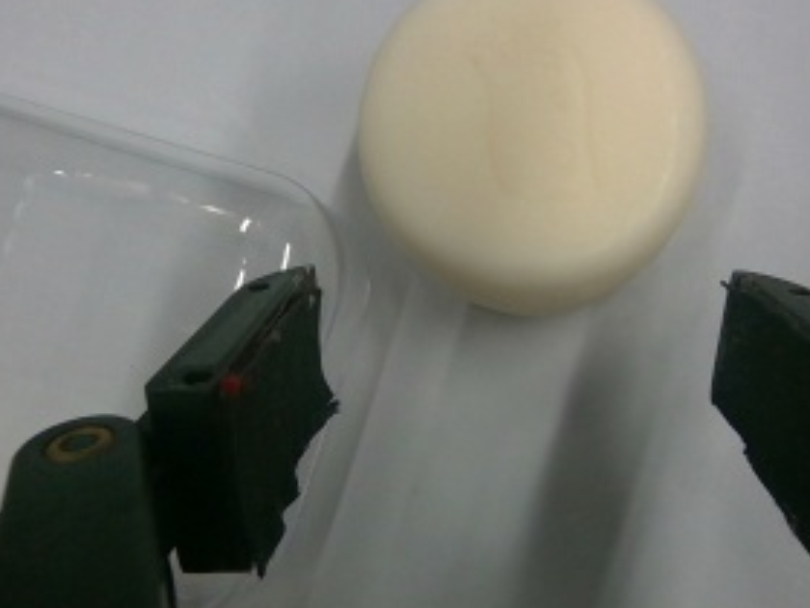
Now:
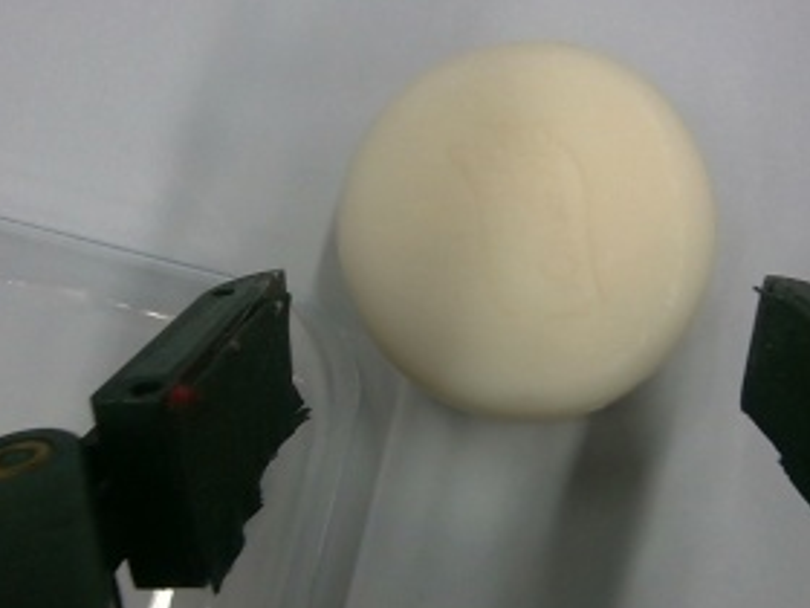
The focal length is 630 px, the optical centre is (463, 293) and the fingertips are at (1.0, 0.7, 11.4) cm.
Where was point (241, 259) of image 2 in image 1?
[278, 151]
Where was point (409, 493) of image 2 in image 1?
[410, 391]
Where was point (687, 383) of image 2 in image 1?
[680, 289]
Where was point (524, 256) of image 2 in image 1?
[528, 141]
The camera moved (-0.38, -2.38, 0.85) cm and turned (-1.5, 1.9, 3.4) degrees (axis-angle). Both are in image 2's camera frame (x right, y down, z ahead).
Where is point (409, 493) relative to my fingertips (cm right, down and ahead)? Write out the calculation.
Match in image 1: (410, 391)
Lens distortion: small
Corrected for the turn = (410, 391) rotated by (1.5, -1.9, -3.4) degrees = (395, 378)
Shift in y = 378 − 493 = -115 px
Pixels from centre = 378 − 293 = 85 px
Depth = (focal length × move down − pixels from centre × move ahead) ÷ shift = (630 × (-2.38) − 85 × 0.85) ÷ (-115) = (-1499.4 − 72.25) ÷ (-115) = -1571.65 ÷ (-115) = 13.7 cm
Right of the camera = (x − centre x) × depth ÷ focal length = (409 − 463) × 13.7 ÷ 630 = -1.2 cm
Down from the camera = (y − centre y) × depth ÷ focal length = (493 − 293) × 13.7 ÷ 630 = 4.3 cm
From the fingertips = (right, down, depth) − fingertips = (-1.2, 4.3, 13.7) − (1.0, 0.7, 11.4) = (-2.2, 3.6, 2.3) cm
Would closing now pinch that exact spot? no
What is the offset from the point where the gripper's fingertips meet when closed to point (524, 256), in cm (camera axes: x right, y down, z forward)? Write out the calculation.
Match in image 1: (528, 141)
Lens distortion: small
Corrected for the turn = (528, 141) rotated by (1.5, -1.9, -3.4) degrees = (498, 121)
Shift in y = 121 − 256 = -135 px
Pixels from centre = 121 − 293 = -172 px
Depth = (focal length × move down − pixels from centre × move ahead) ÷ shift = (630 × (-2.38) − (-172) × 0.85) ÷ (-135) = (-1499.4 − (-146.2)) ÷ (-135) = -1353.2 ÷ (-135) = 10.0 cm
Right of the camera = (x − centre x) × depth ÷ focal length = (524 − 463) × 10.0 ÷ 630 = 1.0 cm
Down from the camera = (y − centre y) × depth ÷ focal length = (256 − 293) × 10.0 ÷ 630 = -0.6 cm
From the fingertips = (right, down, depth) − fingertips = (1.0, -0.6, 10.0) − (1.0, 0.7, 11.4) = (0.0, -1.3, -1.4) cm
Would closing now pinch that exact spot? maybe
